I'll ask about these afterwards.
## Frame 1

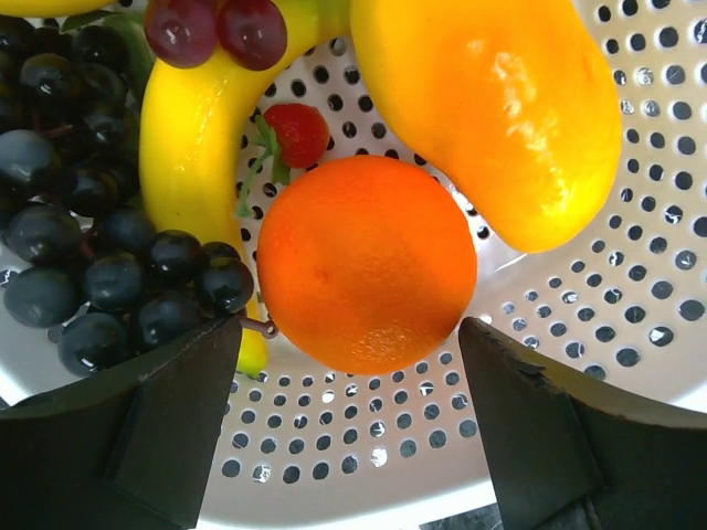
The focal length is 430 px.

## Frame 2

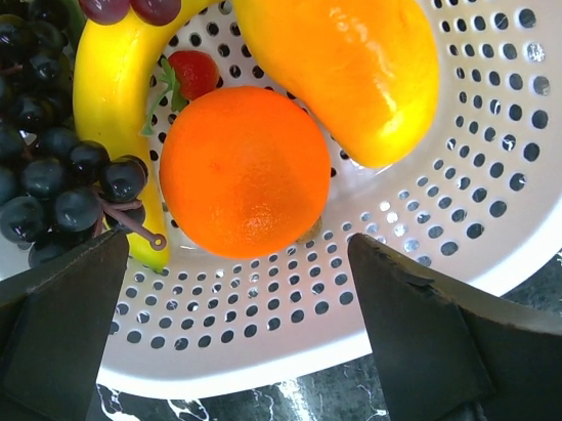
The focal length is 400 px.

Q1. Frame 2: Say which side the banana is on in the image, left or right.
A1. left

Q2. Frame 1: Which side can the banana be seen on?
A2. left

